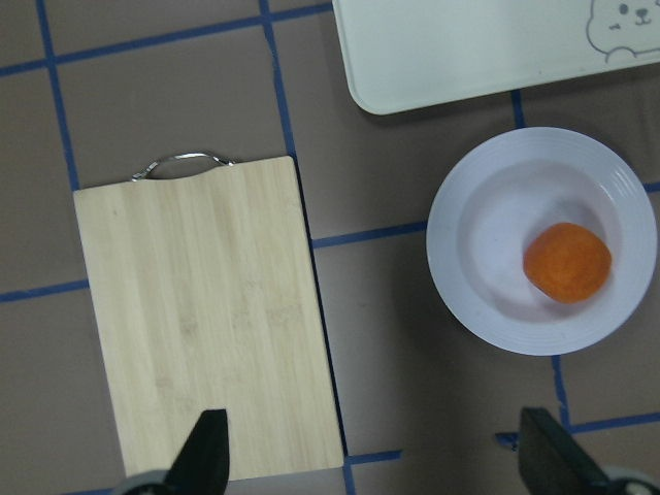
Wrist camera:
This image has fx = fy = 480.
- alignment offset from the tool axis to the round white plate at pixel <530, 179>: 185 mm to the right, 90 mm up
- in-plane offset from the gripper's centerline to the orange at pixel <567, 262>: 204 mm to the right, 13 mm up
- the orange at pixel <567, 262> z distance from camera: 445 mm
- sensor-to-round white plate at pixel <530, 179> distance: 485 mm
